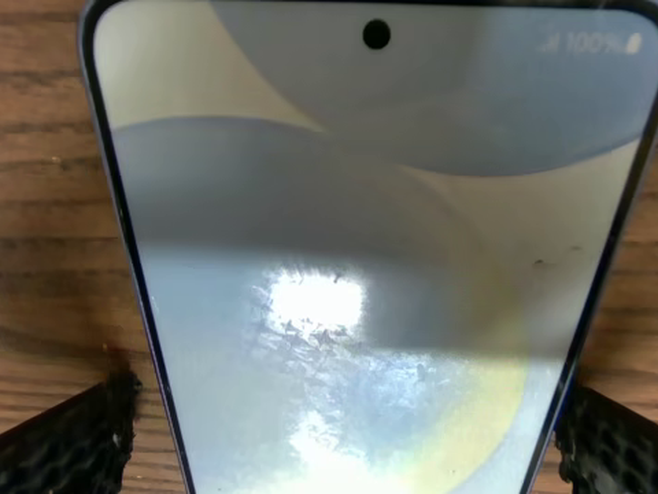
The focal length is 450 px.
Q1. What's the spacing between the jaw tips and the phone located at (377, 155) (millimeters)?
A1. The fingertips are 57 mm from the phone located at (377, 155).

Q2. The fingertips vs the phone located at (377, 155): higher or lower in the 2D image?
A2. In the 2D image, the fingertips appear lower than the phone located at (377, 155).

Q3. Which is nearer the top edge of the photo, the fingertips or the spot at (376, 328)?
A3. The spot at (376, 328) is closer to the top edge than the fingertips.

